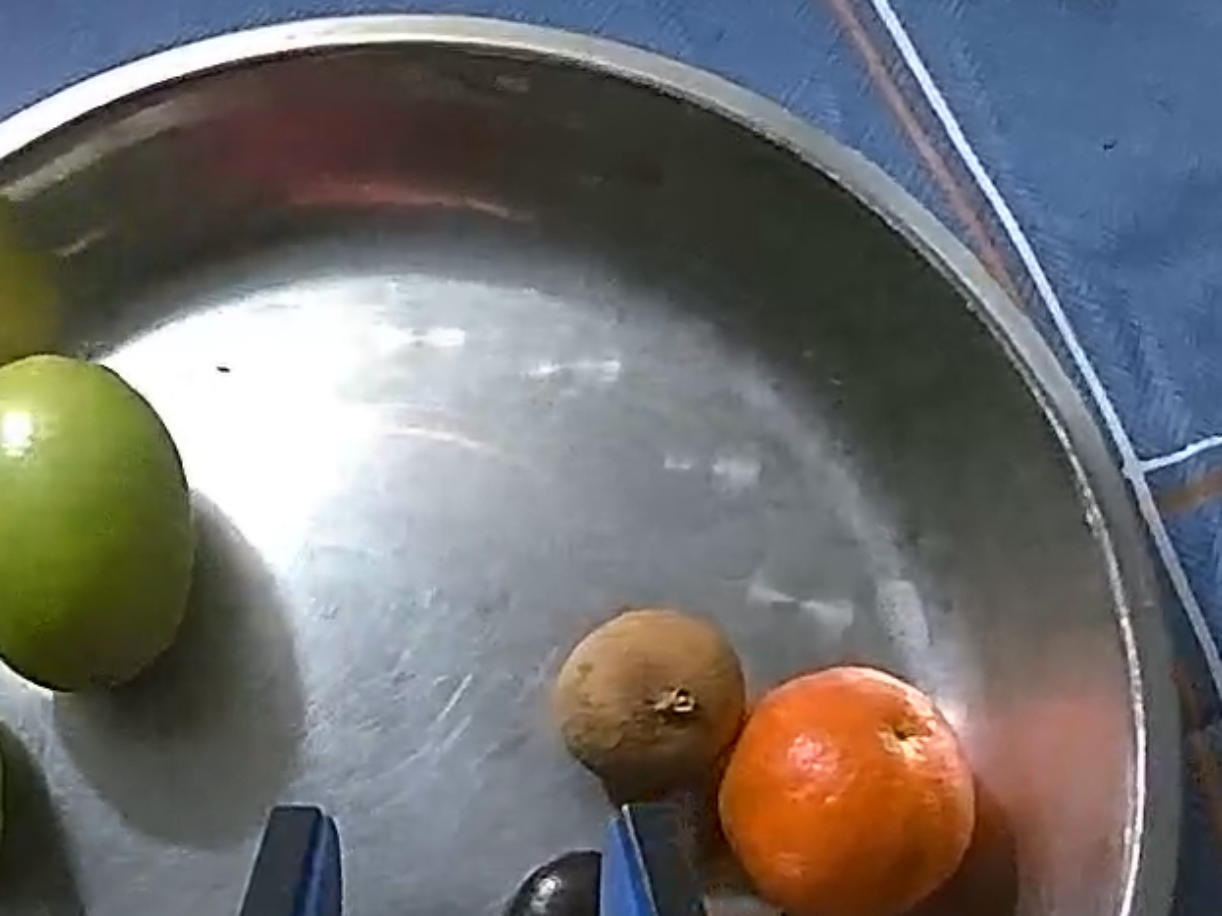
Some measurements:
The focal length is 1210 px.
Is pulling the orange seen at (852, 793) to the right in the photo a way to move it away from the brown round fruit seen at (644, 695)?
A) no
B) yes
B) yes
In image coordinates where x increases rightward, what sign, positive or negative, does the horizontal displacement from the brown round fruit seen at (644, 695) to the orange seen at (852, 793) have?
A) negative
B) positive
B) positive
